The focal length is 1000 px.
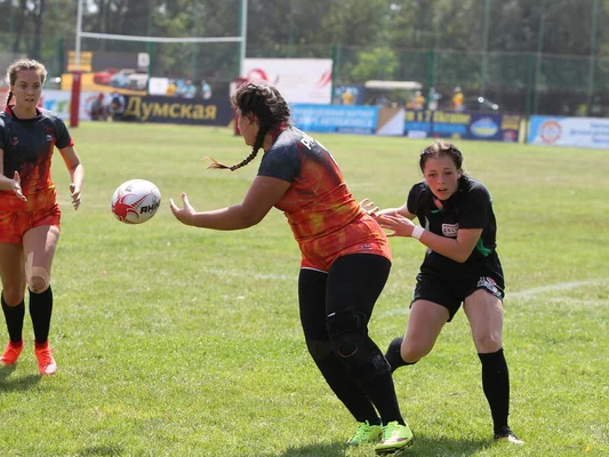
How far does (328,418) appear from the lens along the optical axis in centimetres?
603

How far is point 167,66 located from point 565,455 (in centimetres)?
5047

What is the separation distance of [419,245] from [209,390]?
770cm

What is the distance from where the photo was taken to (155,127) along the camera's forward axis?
144ft

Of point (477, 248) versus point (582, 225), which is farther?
point (582, 225)

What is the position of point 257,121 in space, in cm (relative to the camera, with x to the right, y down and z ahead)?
(-25, -56, 525)

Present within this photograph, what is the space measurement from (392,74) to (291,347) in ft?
153

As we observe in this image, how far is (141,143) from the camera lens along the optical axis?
31695 mm

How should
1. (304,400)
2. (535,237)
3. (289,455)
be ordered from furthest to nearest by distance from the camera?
(535,237) > (304,400) > (289,455)

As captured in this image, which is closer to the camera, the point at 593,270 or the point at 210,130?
the point at 593,270

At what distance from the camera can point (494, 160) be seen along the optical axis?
2972 cm

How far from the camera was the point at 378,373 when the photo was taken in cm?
525

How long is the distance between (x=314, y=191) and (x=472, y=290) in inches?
45.9

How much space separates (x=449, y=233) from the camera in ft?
18.6

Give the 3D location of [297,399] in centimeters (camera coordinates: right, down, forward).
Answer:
(-4, 110, 643)

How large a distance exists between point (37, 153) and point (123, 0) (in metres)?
60.3

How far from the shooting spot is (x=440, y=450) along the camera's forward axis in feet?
18.0

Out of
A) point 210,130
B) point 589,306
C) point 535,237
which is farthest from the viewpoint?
point 210,130

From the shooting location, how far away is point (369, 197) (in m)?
18.5

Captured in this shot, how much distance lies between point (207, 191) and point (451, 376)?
39.6 ft

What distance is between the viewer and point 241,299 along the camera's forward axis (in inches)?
378

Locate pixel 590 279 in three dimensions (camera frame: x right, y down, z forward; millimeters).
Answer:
(3252, 579, 11375)

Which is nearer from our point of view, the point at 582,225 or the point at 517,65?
the point at 582,225
